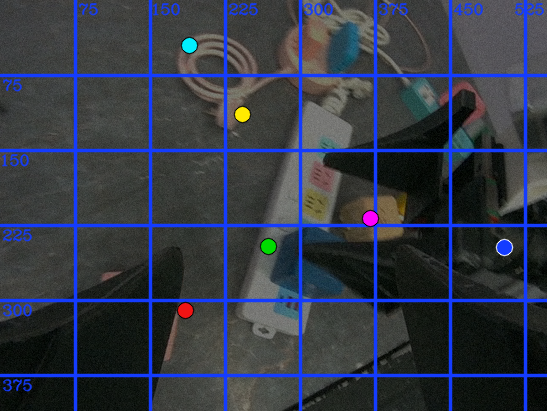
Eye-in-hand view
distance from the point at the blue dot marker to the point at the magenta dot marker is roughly 24.2 cm
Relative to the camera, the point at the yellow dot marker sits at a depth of 49.4 cm.
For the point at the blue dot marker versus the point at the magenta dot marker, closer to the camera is the point at the blue dot marker.
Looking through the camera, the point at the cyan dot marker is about 48.0 cm away.
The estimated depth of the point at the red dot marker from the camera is 39.7 cm.
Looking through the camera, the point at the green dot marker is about 42.6 cm away.
